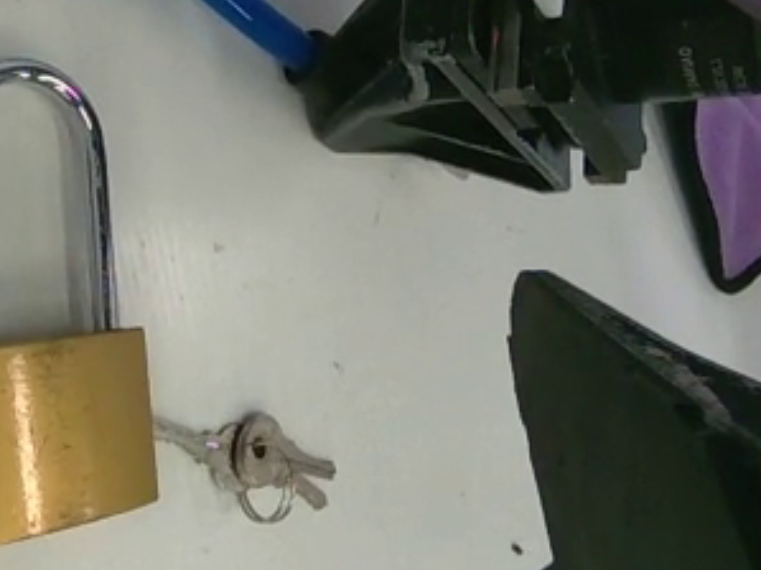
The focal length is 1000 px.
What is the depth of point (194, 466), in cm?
28.0
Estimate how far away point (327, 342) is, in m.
0.32
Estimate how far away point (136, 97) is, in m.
0.28
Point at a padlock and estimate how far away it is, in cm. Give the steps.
Position in the image: (39, 441)
Edges: (14, 61), (47, 533)
Size in pixels = √((47 − 14)² + (533 − 61)²) = 473 px
Real size ≈ 11.5 cm
Distance = focal length × real size / size in pixels = 1000 × 11.5 / 473 = 24.3 cm
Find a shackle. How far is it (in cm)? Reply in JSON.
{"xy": [6, 72], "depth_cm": 25.2}
